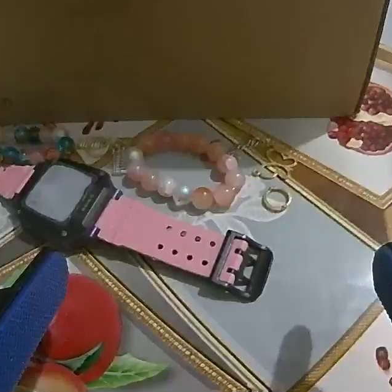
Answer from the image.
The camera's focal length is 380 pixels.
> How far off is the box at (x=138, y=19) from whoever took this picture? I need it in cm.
15.7 centimetres
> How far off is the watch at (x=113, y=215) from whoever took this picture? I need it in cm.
16.8 centimetres
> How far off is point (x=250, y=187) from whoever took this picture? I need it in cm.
17.4 centimetres
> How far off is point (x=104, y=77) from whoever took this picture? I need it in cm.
18.8 centimetres
